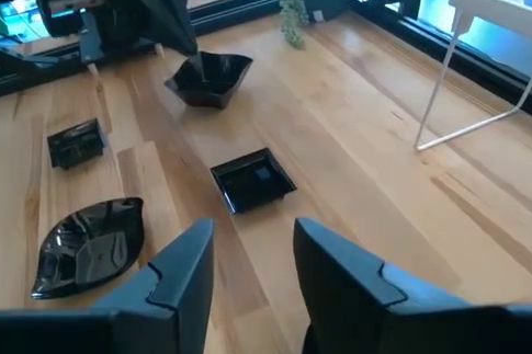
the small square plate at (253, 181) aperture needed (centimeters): 6.2
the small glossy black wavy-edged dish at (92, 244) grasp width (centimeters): 9.3
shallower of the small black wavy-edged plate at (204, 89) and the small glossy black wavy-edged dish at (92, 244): small glossy black wavy-edged dish
